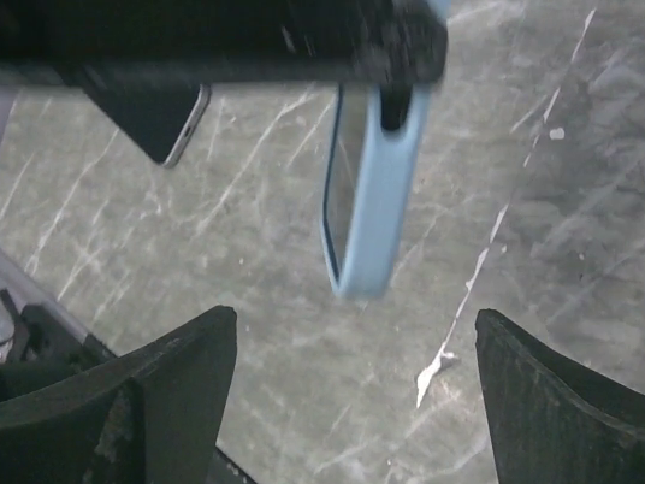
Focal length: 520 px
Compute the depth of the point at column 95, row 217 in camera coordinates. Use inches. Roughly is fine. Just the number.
18

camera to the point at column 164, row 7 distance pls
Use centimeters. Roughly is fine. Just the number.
9

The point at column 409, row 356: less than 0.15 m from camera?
Nope

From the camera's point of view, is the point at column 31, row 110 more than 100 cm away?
Nope

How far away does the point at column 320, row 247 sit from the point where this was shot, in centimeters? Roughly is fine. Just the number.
32

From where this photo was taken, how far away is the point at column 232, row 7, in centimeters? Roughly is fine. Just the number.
9

